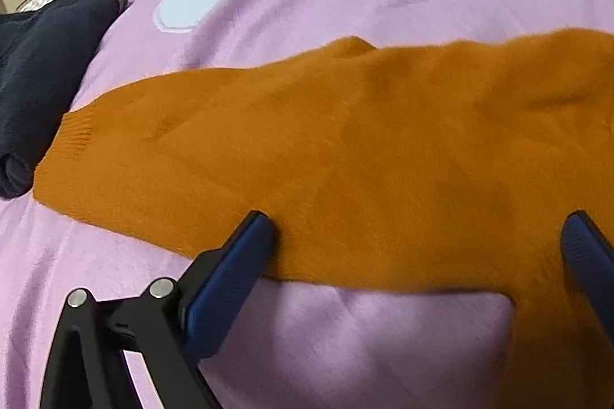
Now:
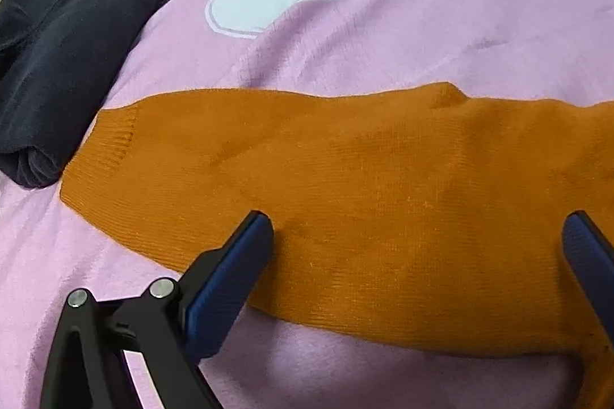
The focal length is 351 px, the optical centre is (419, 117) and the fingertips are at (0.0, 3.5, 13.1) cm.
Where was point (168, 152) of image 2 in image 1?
[119, 136]
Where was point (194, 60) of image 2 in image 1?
[142, 57]
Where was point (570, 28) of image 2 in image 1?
out of view
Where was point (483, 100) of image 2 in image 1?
[391, 49]
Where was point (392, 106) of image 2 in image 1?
[301, 63]
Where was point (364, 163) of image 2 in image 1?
[272, 114]
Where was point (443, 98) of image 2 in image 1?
[347, 49]
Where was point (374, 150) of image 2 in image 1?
[282, 102]
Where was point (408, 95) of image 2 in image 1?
[317, 52]
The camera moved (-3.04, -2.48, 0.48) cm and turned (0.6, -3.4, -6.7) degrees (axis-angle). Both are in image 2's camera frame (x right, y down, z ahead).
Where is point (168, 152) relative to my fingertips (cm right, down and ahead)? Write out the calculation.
In image 1: (119, 136)
Lens distortion: too large to triangulate
Estimated depth: about 14.5 cm
Right of the camera: about -12.8 cm
Down from the camera: about 1.8 cm
Offset = (right, down, depth) - fingertips = (-12.8, 1.8, 14.5) - (0.0, 3.5, 13.1) = (-12.8, -1.7, 1.4) cm
Between the fingers? no
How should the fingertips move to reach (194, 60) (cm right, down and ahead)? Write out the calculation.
In image 1: (142, 57)
Lens distortion: too large to triangulate
Estimated depth: about 20.4 cm
Right of the camera: about -15.5 cm
Down from the camera: about -3.9 cm
Offset = (right, down, depth) - fingertips = (-15.5, -3.9, 20.4) - (0.0, 3.5, 13.1) = (-15.5, -7.4, 7.3) cm
Between the fingers? no
